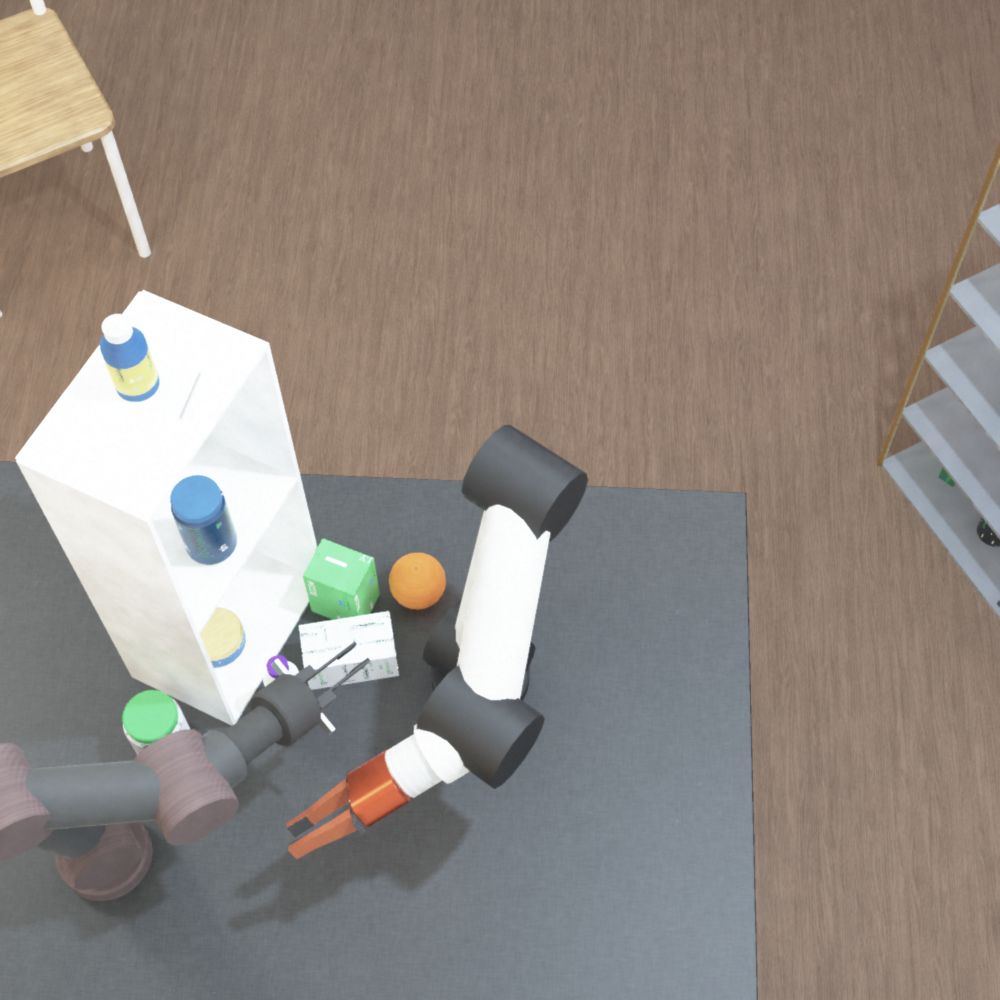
Along the camera's viewing axis, the bottle at (128,360) is 1.77 m out.
Along the camera's viewing axis, the can at (223,637) is 2.32 m out.
Along the camera's viewing axis, the jar at (203,519) is 1.97 m out.
Along the camera's viewing axis, the spot at (251,575) is 2.41 m out.
Along the camera's viewing axis, the box at (339,636) is 2.29 m out.
